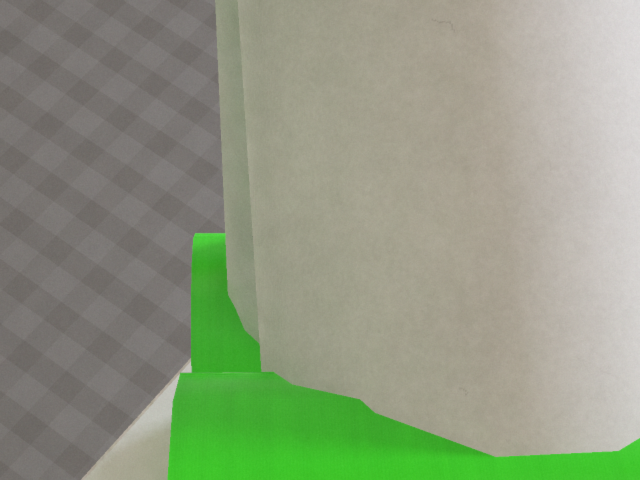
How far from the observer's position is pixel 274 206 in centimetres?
23.4

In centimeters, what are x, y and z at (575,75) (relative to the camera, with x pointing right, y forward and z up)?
(3.1, 22.0, 2.0)

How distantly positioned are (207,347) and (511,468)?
461mm

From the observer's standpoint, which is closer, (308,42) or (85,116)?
(308,42)

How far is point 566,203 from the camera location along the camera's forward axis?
0.706ft

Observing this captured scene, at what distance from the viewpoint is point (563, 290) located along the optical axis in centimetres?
21.2

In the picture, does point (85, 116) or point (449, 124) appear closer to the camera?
point (449, 124)

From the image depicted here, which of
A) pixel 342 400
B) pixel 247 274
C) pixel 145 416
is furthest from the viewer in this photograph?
pixel 145 416

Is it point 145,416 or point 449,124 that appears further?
point 145,416

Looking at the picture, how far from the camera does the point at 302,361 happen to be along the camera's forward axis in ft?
0.735

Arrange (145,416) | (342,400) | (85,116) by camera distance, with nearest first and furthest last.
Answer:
(342,400) → (145,416) → (85,116)

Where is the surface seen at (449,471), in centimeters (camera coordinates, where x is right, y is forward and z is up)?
(1.5, 20.4, -2.6)

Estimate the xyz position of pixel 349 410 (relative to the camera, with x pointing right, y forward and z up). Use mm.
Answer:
(3, 214, -20)

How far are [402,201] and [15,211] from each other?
1816 mm

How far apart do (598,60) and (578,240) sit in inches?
0.94

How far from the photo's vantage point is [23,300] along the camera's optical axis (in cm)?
194.2

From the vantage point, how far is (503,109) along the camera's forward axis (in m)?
0.218

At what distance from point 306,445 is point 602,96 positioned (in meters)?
0.056

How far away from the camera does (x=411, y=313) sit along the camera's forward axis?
214 mm

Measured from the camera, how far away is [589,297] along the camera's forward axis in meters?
0.212

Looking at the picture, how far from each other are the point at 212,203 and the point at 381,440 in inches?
71.15

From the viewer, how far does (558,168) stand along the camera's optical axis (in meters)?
0.216
